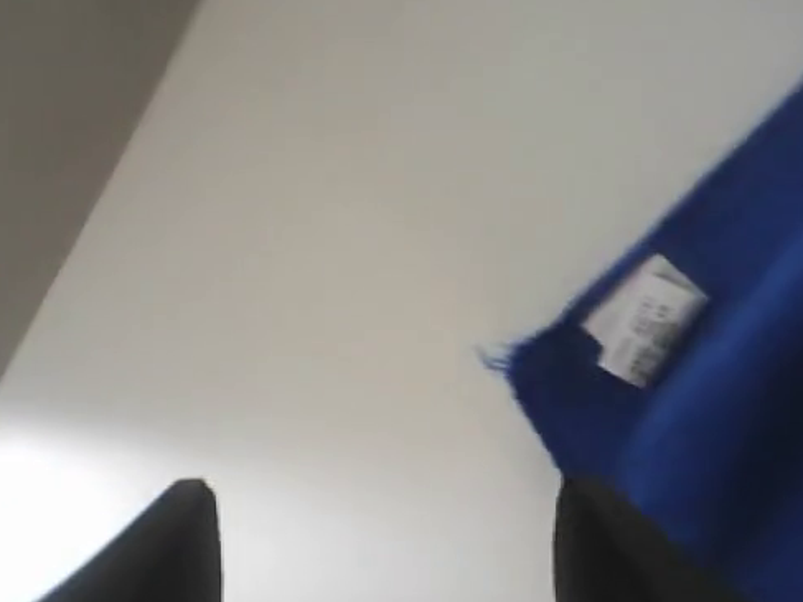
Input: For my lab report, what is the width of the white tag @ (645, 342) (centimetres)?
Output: Width-wise, the white tag @ (645, 342) comes in at 2.0cm.
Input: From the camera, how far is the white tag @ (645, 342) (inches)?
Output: The estimated depth of the white tag @ (645, 342) from the camera is 7.7in.
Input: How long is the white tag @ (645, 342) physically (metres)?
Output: Judging from the image, the white tag @ (645, 342) is about 0.030m long.
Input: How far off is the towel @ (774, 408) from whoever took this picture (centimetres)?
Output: The camera is separated from the towel @ (774, 408) by 16.9cm.
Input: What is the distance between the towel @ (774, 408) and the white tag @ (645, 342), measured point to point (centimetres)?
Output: The direct distance between the towel @ (774, 408) and the white tag @ (645, 342) works out to 3.4cm.
